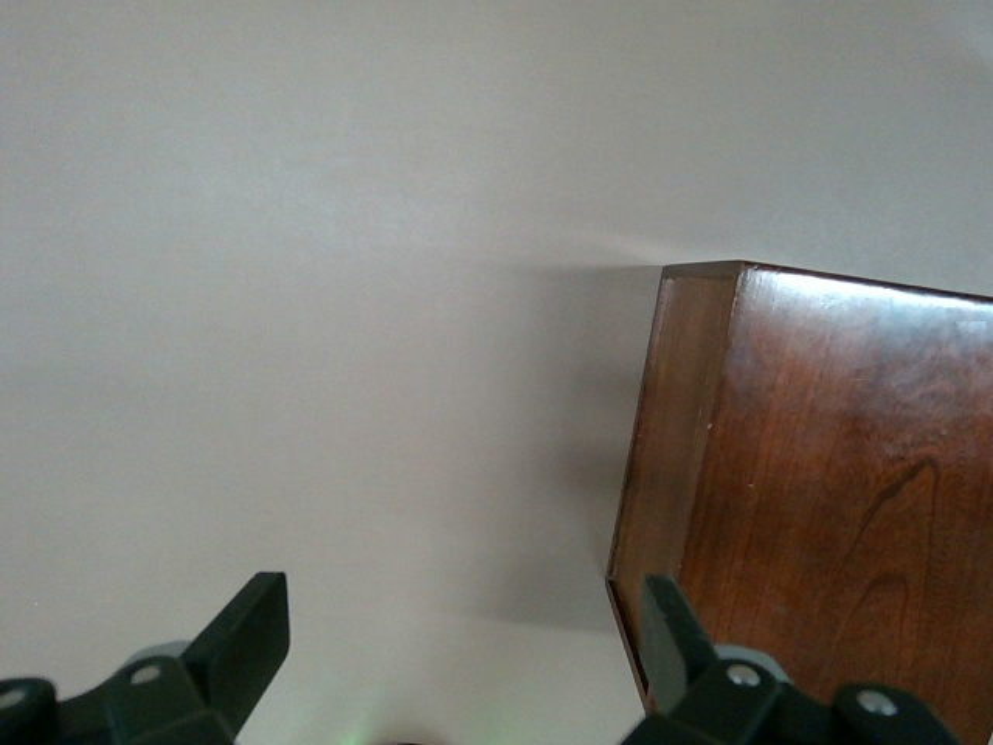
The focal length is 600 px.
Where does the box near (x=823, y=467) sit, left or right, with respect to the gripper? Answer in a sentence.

Pretty sure it's right.

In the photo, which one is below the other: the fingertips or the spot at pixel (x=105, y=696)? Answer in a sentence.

The spot at pixel (x=105, y=696) appears below the fingertips in the photo.

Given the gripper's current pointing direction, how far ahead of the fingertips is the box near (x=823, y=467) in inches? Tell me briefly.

About 10.0 in along the axis.

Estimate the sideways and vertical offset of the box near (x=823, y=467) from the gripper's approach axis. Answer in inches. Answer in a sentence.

It's 9.3 in right and 0.9 in down.

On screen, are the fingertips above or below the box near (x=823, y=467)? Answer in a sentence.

The fingertips appear below the box near (x=823, y=467) in the picture.

